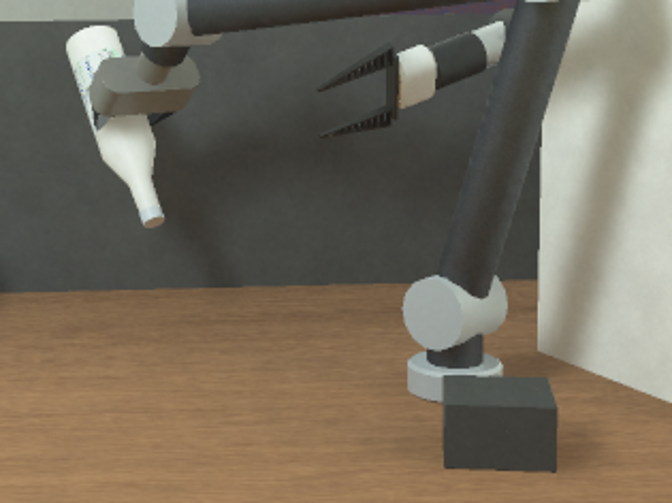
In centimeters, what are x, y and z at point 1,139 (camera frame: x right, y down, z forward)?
(-49.5, -16.5, 181.8)

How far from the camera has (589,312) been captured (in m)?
1.477

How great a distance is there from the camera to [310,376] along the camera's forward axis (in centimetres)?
146.1

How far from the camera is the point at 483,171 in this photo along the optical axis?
4.272 ft

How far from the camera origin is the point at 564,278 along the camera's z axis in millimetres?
1510

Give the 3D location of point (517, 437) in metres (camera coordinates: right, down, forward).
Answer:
(0.164, 0.170, 1.170)

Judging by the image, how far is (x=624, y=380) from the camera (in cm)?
143.8

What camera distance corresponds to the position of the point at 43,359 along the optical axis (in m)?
1.521

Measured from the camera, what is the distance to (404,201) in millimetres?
1909

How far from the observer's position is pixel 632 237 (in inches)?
55.13

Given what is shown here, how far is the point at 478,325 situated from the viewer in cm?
136.2

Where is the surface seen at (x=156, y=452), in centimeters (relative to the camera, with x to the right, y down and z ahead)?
(-17.3, 19.5, 121.2)
